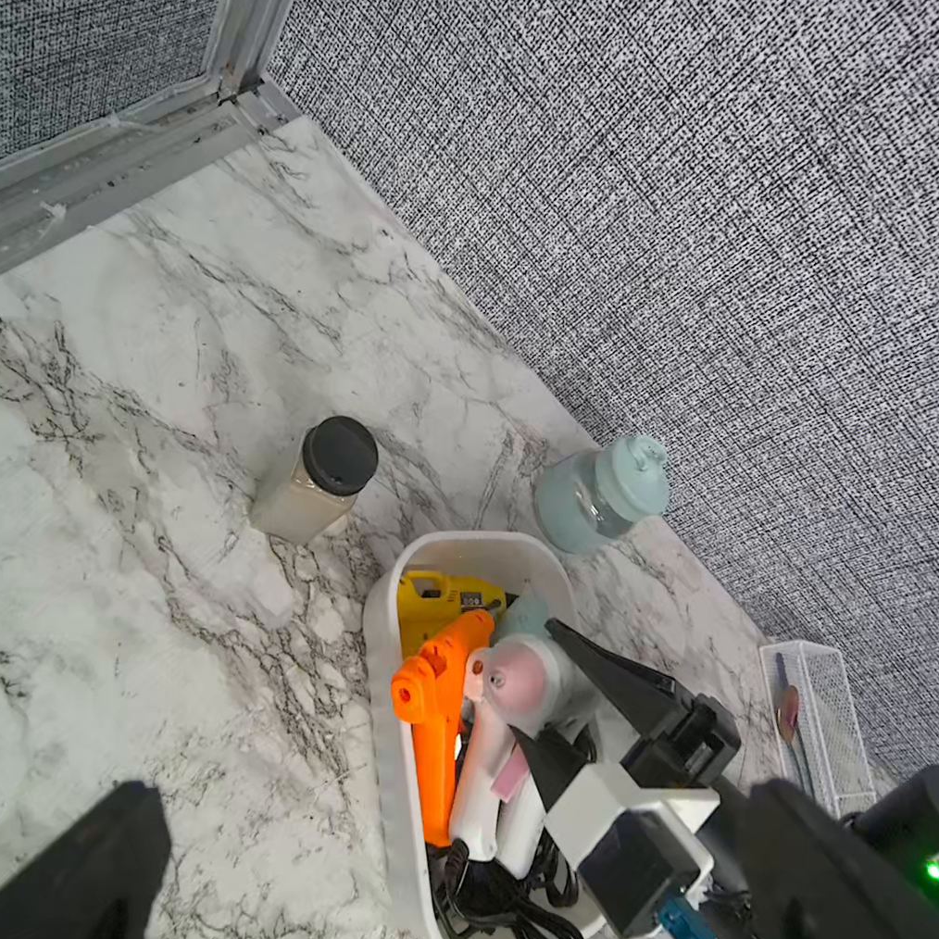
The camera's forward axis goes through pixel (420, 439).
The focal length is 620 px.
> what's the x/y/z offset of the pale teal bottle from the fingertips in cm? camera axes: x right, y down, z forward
(12.6, -2.1, 42.1)
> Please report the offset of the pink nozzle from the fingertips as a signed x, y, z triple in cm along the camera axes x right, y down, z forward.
(3.8, 5.6, 23.3)
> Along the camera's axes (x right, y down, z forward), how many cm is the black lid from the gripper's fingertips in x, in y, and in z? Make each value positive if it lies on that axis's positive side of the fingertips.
(-7.2, -3.4, 26.1)
